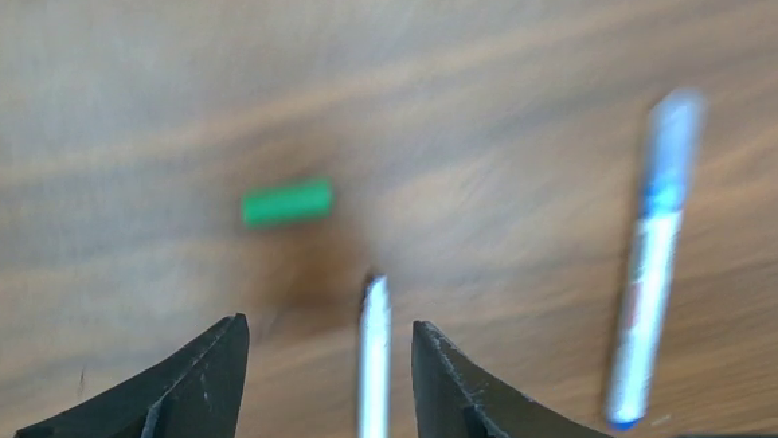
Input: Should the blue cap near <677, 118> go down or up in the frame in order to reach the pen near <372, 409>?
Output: down
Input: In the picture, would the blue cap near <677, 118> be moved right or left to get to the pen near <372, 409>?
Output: left
